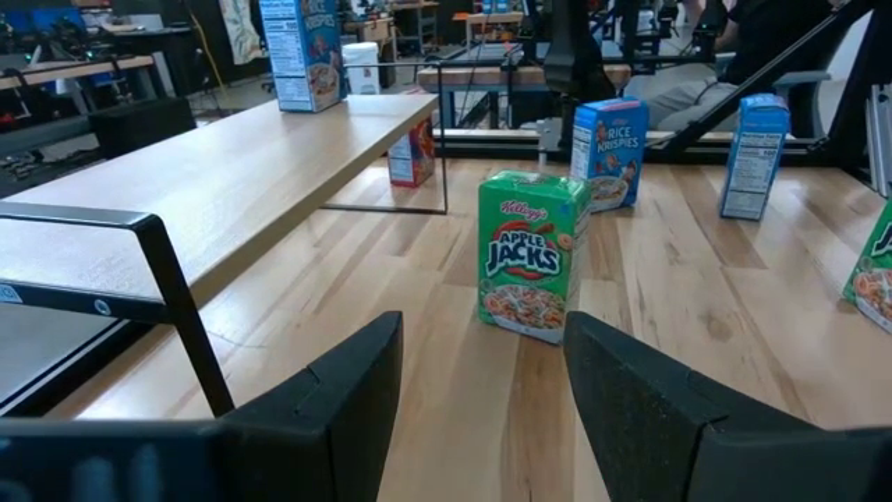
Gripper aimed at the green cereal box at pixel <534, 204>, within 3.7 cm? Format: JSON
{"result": false}

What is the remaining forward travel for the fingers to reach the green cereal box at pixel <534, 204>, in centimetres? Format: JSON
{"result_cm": 20.2}

